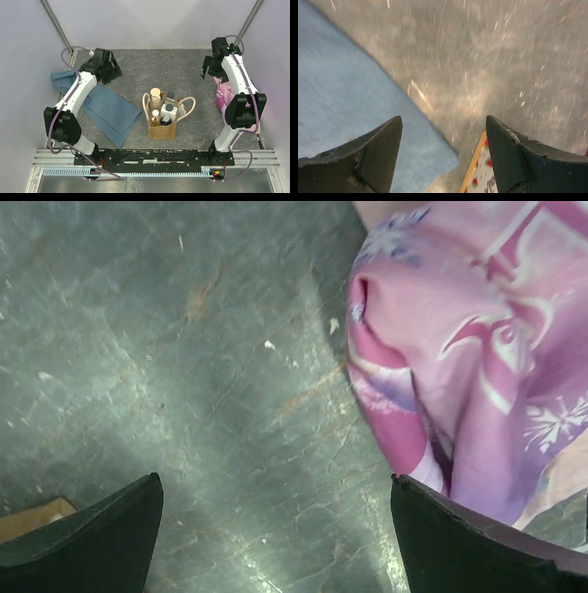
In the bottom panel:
How distant is the pink floral cloth seen at (466, 349) from the gripper fingertips in mm? No need to be exact. Answer: about 152 mm
How far do I shift left or right to line up with the tan bag seen at (24, 517) in mm? No need to be exact. Answer: left 210 mm
How far to go forward till I'm level with the tan bag seen at (24, 517) in mm? No need to be exact. Answer: about 79 mm
